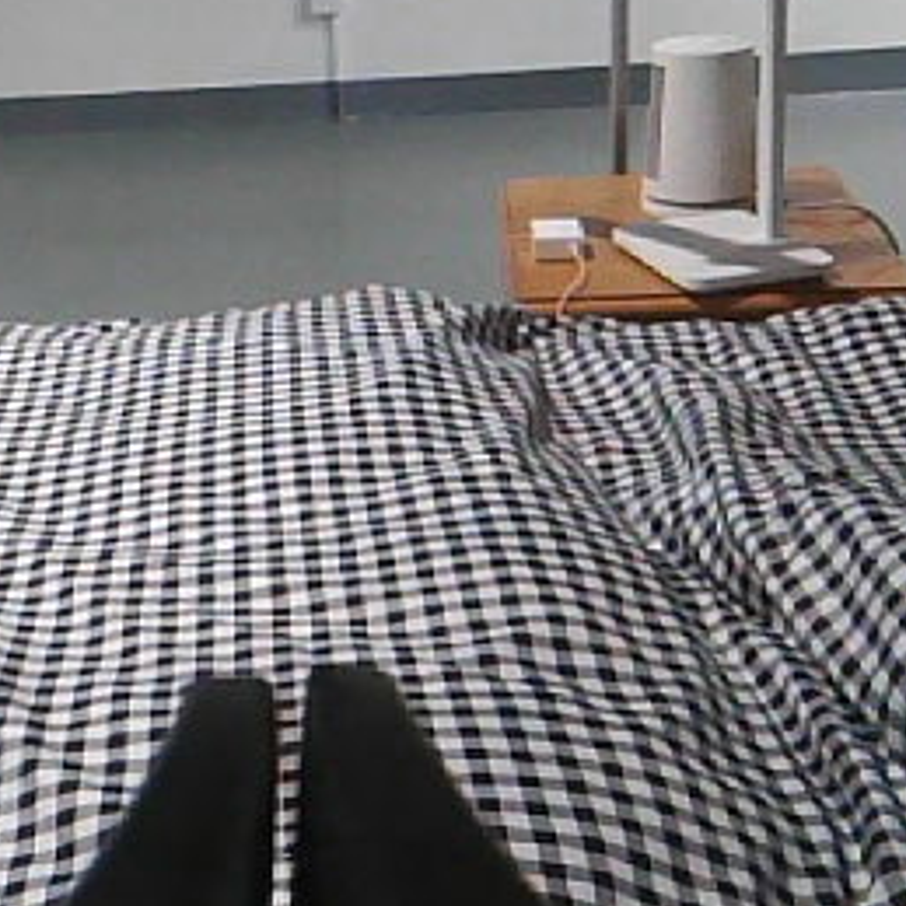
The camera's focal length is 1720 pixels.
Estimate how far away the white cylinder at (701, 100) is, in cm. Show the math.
True span ~ 18.4 cm
Endpoints: (701, 36), (701, 204)
Apparent span = 204 - 36 = 168 px
Distance = focal length * true span / apparent span = 1720 * 18.4 / 168 = 188.4 cm
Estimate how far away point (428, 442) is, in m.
1.150
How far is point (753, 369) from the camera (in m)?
1.387
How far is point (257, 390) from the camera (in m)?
1.274
